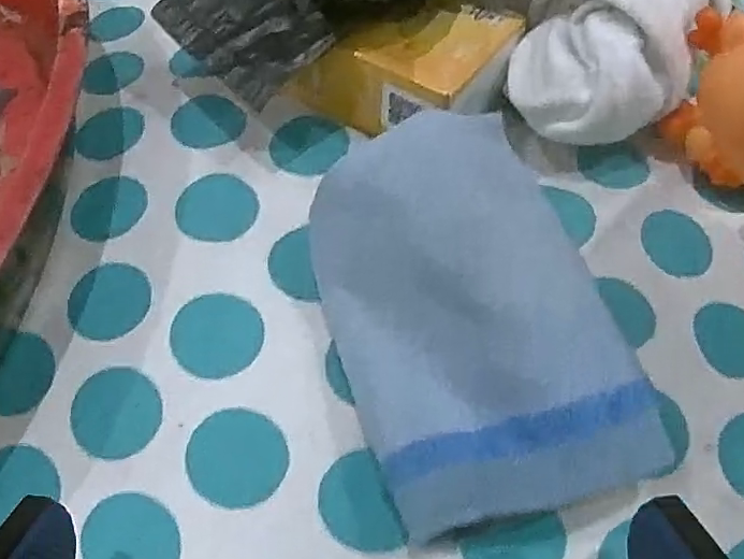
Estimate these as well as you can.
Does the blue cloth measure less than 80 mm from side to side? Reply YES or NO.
YES.
